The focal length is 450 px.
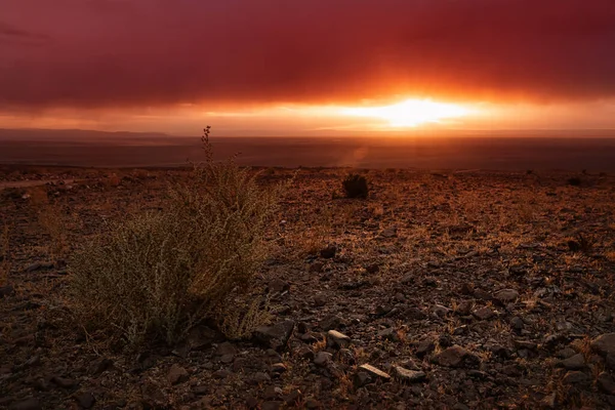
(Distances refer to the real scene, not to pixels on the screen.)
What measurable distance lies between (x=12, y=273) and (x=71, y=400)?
426 cm

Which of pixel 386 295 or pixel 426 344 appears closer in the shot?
pixel 426 344

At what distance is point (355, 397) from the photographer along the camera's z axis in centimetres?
356

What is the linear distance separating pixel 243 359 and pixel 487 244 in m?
5.46

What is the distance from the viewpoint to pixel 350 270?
22.1 ft

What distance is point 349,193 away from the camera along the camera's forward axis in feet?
47.9

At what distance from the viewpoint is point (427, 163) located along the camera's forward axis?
5175 cm

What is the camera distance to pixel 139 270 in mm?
4098

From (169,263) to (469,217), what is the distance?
27.0 ft

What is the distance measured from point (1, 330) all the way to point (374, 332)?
3.83m

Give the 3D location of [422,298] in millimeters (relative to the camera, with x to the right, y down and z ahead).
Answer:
(1410, 1147, 5516)

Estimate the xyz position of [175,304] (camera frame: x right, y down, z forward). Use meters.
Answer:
(-1.20, 0.91, 4.12)

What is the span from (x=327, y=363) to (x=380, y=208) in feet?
28.2

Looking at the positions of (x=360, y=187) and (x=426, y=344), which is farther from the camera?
(x=360, y=187)

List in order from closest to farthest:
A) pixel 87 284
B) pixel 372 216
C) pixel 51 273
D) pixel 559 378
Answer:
pixel 559 378 < pixel 87 284 < pixel 51 273 < pixel 372 216

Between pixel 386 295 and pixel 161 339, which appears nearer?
pixel 161 339

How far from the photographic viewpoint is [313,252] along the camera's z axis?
766 cm

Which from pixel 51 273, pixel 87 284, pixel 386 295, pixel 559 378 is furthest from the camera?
pixel 51 273

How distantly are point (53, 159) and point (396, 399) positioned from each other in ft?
226

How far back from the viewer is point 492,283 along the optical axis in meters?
5.96

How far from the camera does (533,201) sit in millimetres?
13508

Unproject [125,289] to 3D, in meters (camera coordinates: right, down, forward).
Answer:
(-1.71, 0.79, 4.23)

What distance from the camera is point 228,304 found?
190 inches
